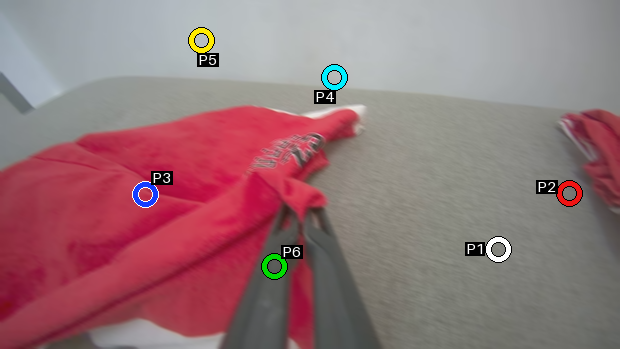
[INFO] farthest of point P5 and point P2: point P5
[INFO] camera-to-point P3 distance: 149 millimetres
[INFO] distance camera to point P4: 517 millimetres
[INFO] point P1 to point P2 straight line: 96 millimetres
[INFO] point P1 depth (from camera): 151 millimetres
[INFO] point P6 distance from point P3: 125 millimetres
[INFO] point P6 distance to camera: 70 millimetres
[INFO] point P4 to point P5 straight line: 331 millimetres
